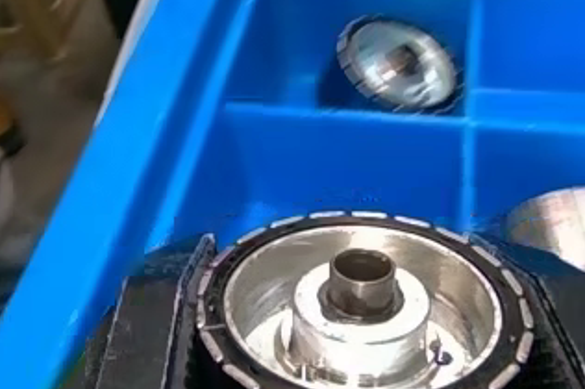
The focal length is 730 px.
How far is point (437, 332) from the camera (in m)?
0.080
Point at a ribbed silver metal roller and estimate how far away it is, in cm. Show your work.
Position in the image: (367, 336)
Edge pixels: (210, 387), (504, 387)
Span in the image = 504 − 210 = 294 px
True span ≈ 2.9 cm
Distance from the camera = focal length × true span / span in the image = 730 × 2.9 / 294 = 7.2 cm
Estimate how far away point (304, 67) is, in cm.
20.5
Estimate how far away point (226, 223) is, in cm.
16.6
